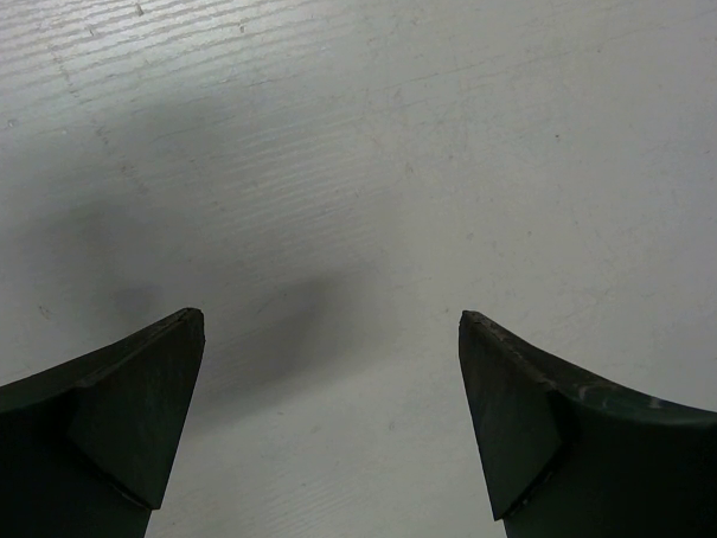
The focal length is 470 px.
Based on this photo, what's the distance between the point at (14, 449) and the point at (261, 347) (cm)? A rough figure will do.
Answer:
16cm
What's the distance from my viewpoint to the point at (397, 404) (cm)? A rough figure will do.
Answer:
28cm
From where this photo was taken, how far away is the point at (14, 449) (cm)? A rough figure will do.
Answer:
7cm
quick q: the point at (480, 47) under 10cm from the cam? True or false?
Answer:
false
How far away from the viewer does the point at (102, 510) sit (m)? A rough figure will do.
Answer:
0.09m
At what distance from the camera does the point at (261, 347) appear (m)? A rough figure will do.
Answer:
0.23m
